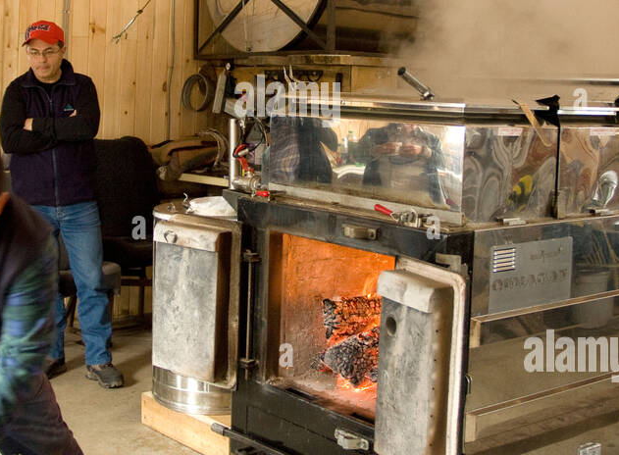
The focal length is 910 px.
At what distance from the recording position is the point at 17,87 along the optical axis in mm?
4726

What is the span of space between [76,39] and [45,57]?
130 centimetres

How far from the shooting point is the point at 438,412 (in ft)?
9.69

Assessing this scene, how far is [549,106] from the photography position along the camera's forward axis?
130 inches

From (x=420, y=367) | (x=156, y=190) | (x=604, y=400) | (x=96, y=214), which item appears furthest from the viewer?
(x=156, y=190)

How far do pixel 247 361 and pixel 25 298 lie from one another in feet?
4.72

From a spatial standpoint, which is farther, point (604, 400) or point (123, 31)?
point (123, 31)

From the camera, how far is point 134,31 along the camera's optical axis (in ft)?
20.3

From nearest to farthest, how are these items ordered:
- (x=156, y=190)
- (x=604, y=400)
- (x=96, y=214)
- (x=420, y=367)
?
(x=420, y=367) < (x=604, y=400) < (x=96, y=214) < (x=156, y=190)

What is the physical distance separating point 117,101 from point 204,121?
74cm

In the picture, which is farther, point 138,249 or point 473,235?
point 138,249

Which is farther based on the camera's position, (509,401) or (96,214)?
(96,214)

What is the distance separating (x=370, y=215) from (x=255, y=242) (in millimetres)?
602

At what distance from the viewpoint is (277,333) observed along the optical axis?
3.72 metres

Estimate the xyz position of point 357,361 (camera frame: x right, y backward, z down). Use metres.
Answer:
(0.19, -3.75, 0.53)

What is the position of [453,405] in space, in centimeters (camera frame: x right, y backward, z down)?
(45, -297, 56)

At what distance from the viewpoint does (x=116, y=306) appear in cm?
627

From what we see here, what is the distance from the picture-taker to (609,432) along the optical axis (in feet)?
14.3

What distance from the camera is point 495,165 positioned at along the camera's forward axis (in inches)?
122

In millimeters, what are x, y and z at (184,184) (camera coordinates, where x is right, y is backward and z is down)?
(-854, -6233, -294)

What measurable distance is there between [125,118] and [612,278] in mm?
3746

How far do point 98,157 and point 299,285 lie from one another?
8.17 ft

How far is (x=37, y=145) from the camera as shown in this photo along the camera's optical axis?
4605mm
